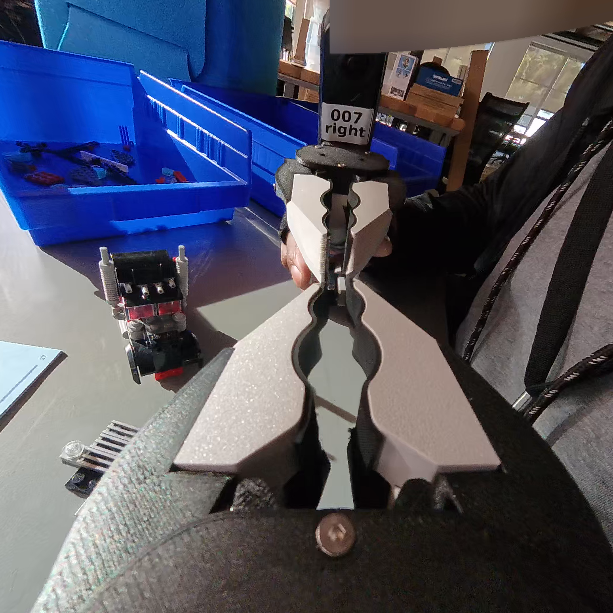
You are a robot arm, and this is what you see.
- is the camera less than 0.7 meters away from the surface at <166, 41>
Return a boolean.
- true
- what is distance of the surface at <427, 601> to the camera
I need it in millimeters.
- around 41 millimeters
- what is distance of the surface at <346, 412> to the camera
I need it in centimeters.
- around 21.6 centimeters
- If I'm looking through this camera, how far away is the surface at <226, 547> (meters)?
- around 0.049 meters
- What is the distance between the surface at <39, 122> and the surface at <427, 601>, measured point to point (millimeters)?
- around 608 millimeters
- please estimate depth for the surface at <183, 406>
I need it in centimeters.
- around 7.9 centimeters
